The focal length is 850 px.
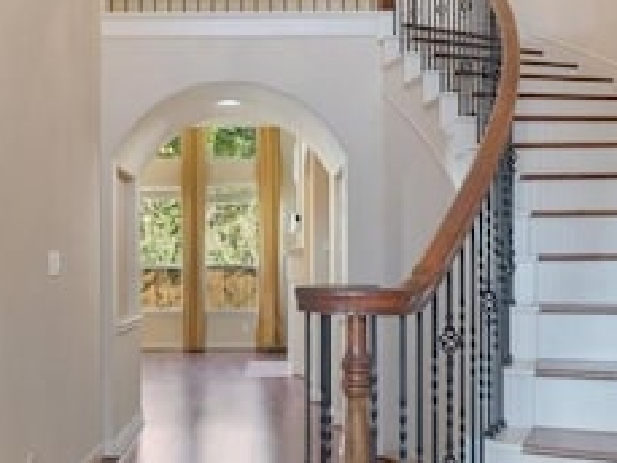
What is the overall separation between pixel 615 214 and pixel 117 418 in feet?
11.8

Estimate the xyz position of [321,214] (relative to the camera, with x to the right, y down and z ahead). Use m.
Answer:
(0.12, -0.17, 9.32)

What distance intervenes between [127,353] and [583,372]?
13.6ft

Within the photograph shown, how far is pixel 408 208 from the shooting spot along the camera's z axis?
17.1 ft

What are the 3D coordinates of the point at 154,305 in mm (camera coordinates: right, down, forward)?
(-2347, 1135, 12700)

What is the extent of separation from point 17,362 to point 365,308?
2.26 meters

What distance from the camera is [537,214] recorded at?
353cm

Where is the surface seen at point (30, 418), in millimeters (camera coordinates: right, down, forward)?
(-1284, 865, 3795)

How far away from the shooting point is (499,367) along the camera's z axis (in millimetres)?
2725

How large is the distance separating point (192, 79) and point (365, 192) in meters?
1.38

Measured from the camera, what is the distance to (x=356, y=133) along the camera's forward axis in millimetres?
5752

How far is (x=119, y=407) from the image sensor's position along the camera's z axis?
582 centimetres

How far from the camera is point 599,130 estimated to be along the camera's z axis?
4.39m

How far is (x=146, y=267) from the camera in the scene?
1272cm

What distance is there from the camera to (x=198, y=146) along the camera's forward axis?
41.3 ft

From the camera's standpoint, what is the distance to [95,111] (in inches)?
215

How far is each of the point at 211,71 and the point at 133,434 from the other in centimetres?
266

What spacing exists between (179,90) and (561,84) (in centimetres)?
240
